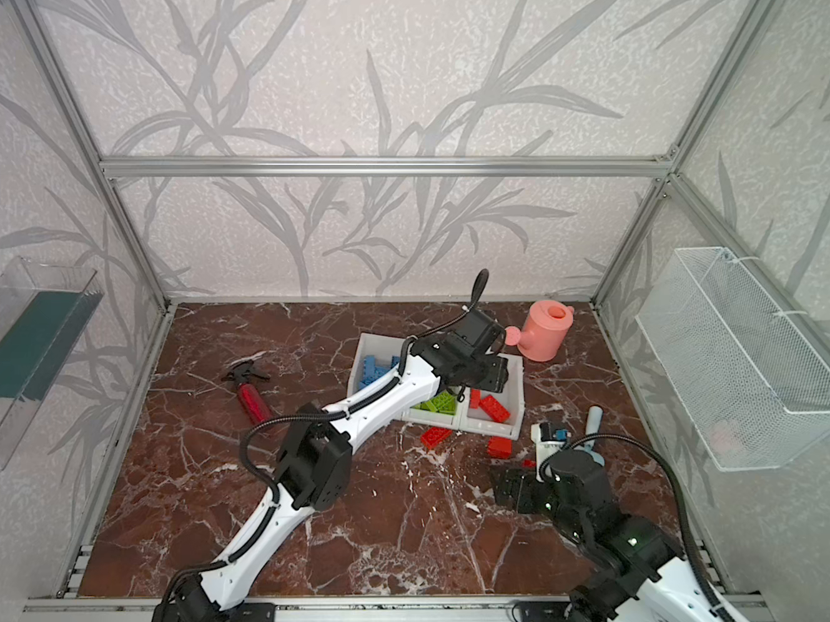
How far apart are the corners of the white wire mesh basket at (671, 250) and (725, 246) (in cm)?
10.1
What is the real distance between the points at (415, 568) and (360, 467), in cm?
21.2
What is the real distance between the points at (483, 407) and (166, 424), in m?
0.69
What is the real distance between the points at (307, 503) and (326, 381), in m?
0.48
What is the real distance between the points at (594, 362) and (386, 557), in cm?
67.5
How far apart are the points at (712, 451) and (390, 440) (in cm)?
55.5
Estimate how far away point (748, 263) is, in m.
0.78
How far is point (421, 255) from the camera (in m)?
1.18
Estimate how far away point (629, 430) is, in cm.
98.5
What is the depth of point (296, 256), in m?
1.17
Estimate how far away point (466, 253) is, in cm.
116.7
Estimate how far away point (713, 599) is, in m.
0.50
